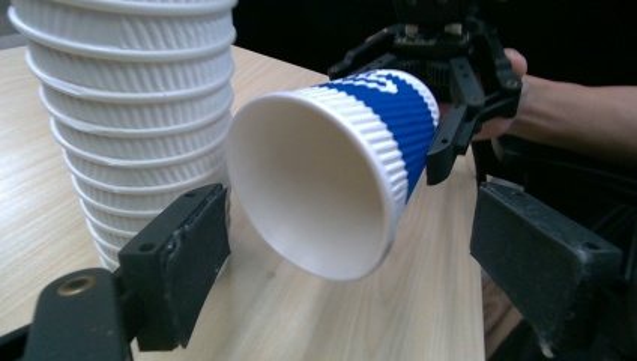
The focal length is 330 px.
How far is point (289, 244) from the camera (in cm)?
14.2
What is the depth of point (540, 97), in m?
0.29
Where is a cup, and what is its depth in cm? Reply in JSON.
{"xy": [328, 143], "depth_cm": 11.1}
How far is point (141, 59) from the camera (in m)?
0.11
